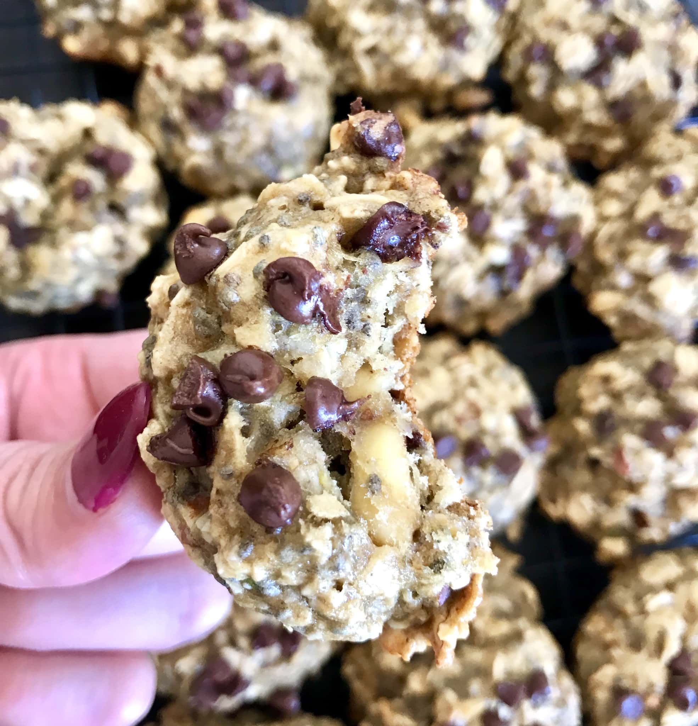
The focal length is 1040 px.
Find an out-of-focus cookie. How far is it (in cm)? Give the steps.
Location: (499, 216)
Edges: (493, 111), (504, 329)
Size in pixels = √((504 - 493)² + (329 - 111)²) = 218 px
Real size ≈ 4.8 cm
Distance from the camera = focal length × real size / size in pixels = 1040 × 4.8 / 218 = 22.9 cm
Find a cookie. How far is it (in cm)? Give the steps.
Location: (314, 405)
Edges: (340, 636), (353, 104)
Size in pixels = √((353 - 340)² + (636 - 104)²) = 532 px
Real size ≈ 6.5 cm
Distance from the camera = focal length × real size / size in pixels = 1040 × 6.5 / 532 = 12.7 cm
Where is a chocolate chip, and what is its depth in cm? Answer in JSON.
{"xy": [392, 233], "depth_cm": 12.9}
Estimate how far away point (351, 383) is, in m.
0.13
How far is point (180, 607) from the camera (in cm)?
20.5
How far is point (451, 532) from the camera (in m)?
0.13
